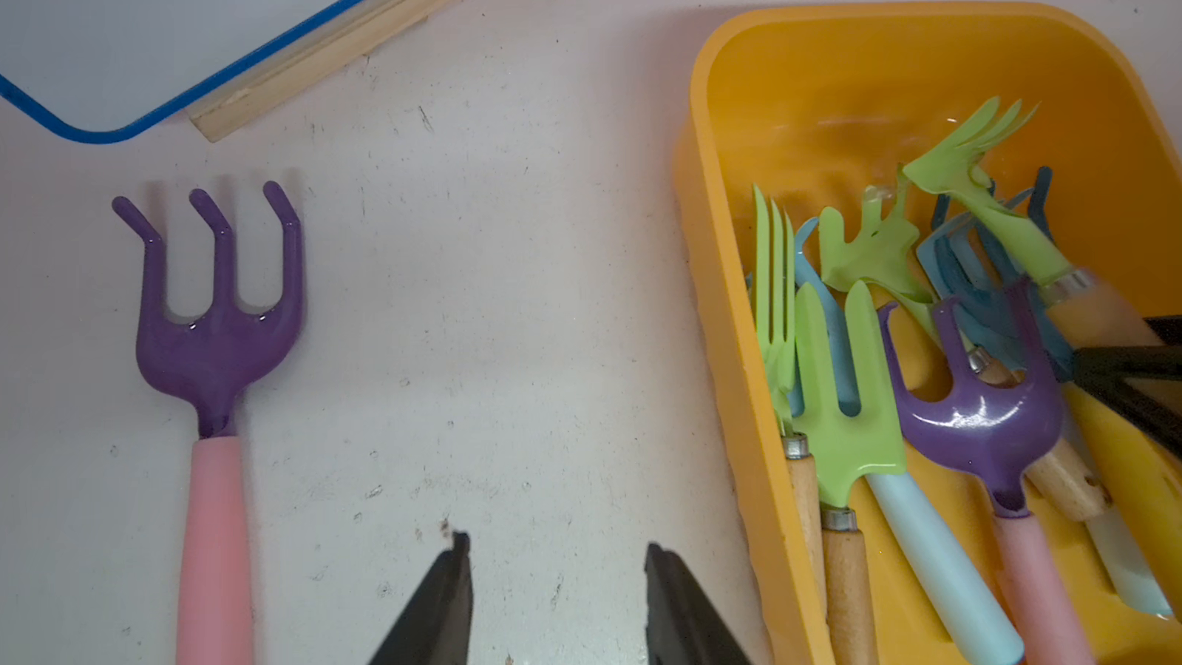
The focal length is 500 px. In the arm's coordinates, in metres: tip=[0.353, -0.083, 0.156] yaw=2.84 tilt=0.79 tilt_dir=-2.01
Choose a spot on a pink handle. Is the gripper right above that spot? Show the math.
Pink handle: pixel (1054, 625)
Going straight down, the gripper lands at: (514, 516)
Offset right in the picture ≈ 0.242 m
Offset up in the picture ≈ -0.045 m
Picture right, in the arm's axes = (cos(yaw), sin(yaw)) = (cos(2.84), sin(2.84)) = (-0.955, 0.297)
Picture up, in the arm's axes = (-sin(yaw), cos(yaw)) = (-0.297, -0.955)
Move = offset right · picture right + offset up · picture up = 0.242 · (-0.955, 0.297) + (-0.045) · (-0.297, -0.955) = (-0.218, 0.115) m
Goal = tip + move = (0.353, -0.083) + (-0.218, 0.115) = (0.135, 0.032) m
Distance to move = √((-0.218)² + 0.115²) = 0.246 m
Lined up (within 0.02 m)? 0.246 ≥ 0.02, so no
